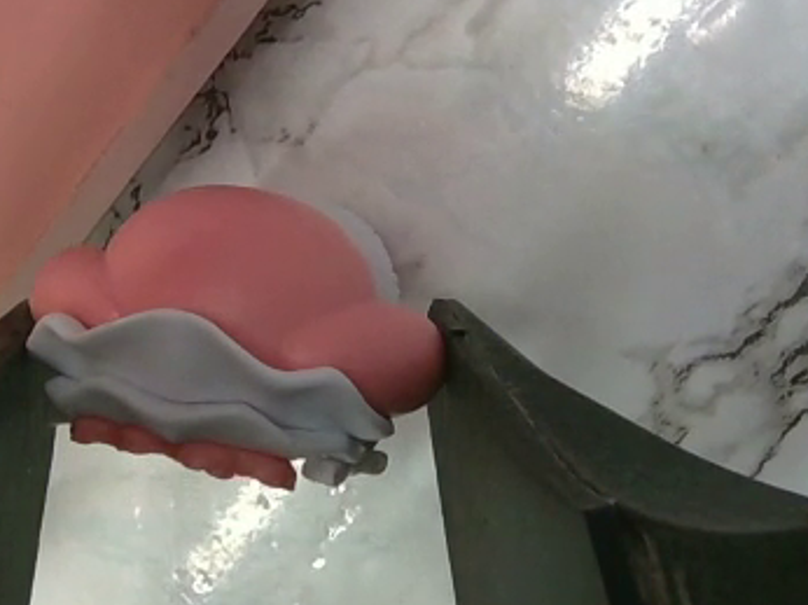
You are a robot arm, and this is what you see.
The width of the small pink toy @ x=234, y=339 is 40 millimetres.
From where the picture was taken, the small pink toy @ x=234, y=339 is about 119 millimetres away.
